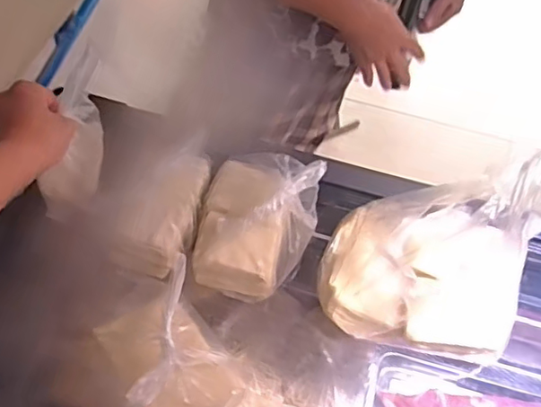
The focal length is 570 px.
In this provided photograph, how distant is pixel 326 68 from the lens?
1008mm

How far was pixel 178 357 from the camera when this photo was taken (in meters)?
0.582

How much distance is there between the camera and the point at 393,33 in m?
0.910

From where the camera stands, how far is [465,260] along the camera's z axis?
683 millimetres

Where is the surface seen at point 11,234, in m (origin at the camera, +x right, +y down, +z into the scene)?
(-0.321, 0.038, 0.663)

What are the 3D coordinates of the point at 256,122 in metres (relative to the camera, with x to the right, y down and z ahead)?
(-0.033, -0.135, 1.040)

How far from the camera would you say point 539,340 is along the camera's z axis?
1.044 metres

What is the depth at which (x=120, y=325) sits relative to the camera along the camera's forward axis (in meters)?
0.627

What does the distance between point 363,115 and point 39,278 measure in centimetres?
159.6

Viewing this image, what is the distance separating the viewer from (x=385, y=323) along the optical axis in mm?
670

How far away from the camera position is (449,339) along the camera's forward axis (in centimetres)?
70.5

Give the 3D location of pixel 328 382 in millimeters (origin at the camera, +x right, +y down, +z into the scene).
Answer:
(80, 260, 810)

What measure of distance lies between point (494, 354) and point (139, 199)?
1.479 ft

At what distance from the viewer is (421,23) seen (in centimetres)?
106.3
